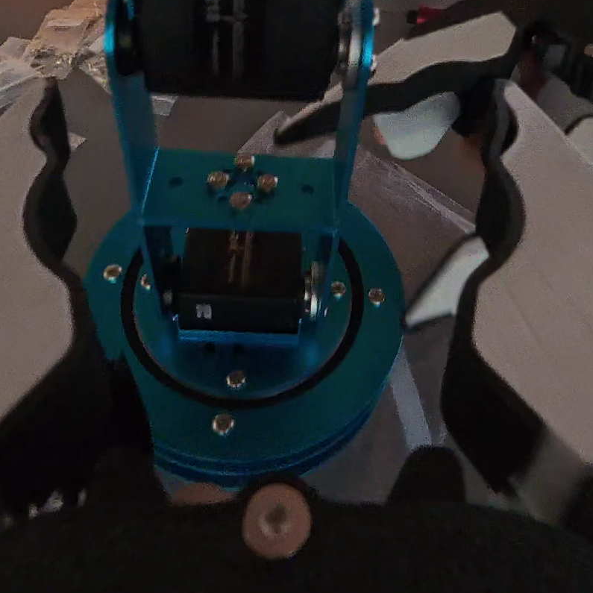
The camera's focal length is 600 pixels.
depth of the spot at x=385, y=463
It's 28.3 cm away.
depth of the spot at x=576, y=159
It's 10.1 cm away.
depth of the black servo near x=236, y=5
It's 10.6 cm away.
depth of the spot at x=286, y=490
It's 6.2 cm away.
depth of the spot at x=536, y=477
It's 7.5 cm away.
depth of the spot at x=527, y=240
It's 8.8 cm away.
